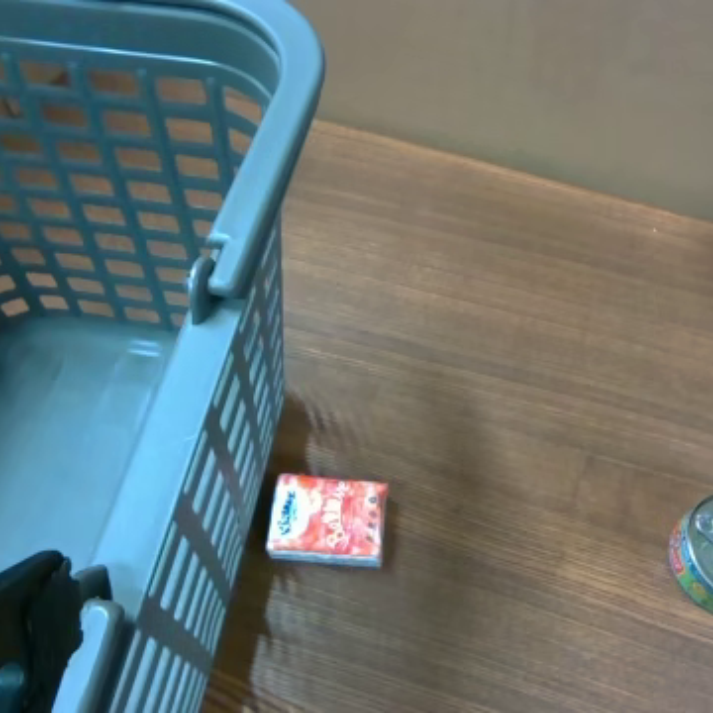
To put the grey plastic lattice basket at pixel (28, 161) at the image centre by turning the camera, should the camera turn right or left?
Left.
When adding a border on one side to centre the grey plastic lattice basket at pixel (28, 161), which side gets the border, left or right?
Left.
